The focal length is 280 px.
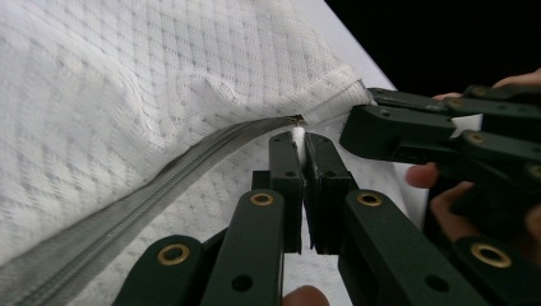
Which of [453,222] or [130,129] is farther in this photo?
[453,222]

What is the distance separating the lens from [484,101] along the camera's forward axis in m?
0.125

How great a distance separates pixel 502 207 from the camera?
114 millimetres

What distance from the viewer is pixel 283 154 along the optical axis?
0.306 ft

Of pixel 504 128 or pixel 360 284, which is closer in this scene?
pixel 360 284

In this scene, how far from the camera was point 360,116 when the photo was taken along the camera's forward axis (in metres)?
0.119

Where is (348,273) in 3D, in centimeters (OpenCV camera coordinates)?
(2.1, 3.2, 7.2)

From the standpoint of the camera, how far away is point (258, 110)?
12.7 centimetres

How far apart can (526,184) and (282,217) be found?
98mm

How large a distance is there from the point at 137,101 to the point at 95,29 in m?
0.035

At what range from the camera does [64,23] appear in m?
0.102

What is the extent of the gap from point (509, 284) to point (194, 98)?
114mm

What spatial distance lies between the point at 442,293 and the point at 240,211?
1.70 inches

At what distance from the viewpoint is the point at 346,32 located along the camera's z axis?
285 mm

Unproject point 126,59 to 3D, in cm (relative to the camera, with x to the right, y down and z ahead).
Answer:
(-5.9, -3.8, 11.2)

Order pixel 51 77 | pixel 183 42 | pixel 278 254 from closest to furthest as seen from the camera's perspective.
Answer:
1. pixel 278 254
2. pixel 51 77
3. pixel 183 42

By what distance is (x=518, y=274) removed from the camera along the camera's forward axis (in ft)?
0.167
